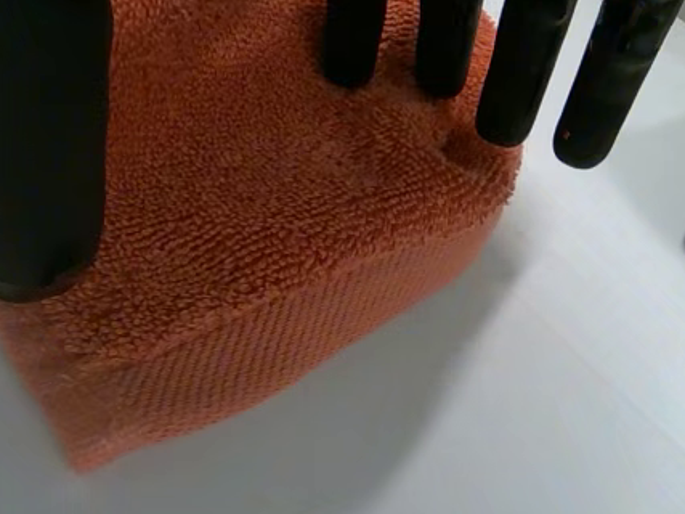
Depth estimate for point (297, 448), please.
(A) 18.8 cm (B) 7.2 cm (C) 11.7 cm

C

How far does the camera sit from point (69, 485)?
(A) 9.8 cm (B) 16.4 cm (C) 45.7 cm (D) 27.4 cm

A

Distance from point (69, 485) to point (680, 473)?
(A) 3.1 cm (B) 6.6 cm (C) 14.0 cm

C

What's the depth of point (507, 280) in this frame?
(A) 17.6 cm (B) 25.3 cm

A

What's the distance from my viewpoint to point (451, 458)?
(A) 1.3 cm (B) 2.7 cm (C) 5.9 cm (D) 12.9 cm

D

